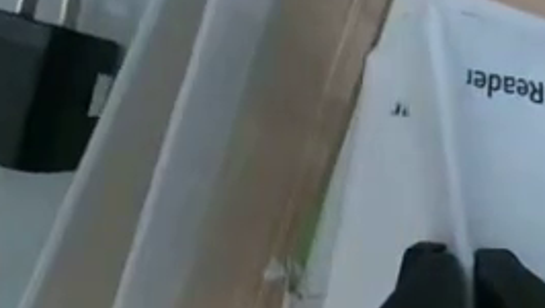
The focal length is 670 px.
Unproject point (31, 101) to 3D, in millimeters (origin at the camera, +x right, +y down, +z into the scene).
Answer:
(-59, -13, 182)

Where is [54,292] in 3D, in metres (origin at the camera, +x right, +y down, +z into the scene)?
(-0.063, 0.041, 0.212)

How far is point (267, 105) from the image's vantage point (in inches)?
7.72

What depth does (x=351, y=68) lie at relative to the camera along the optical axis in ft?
0.623

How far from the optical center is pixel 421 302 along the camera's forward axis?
80 mm

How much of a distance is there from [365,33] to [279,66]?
2.7cm

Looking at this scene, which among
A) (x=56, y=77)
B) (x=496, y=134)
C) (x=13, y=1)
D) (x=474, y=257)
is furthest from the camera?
(x=13, y=1)

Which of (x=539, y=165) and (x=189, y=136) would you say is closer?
(x=539, y=165)

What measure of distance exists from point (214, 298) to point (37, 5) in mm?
100

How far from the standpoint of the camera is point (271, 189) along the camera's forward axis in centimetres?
19.6

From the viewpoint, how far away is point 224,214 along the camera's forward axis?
20.0cm

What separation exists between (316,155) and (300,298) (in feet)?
0.137

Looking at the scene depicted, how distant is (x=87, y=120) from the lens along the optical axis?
0.192 m

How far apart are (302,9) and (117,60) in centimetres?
5.5

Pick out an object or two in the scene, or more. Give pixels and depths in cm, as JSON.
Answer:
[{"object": "small black cube plug", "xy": [25, 87], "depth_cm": 18.2}]

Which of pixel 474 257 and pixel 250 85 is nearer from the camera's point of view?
pixel 474 257

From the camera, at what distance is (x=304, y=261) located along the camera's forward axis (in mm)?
194

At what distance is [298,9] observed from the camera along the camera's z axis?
0.634 ft
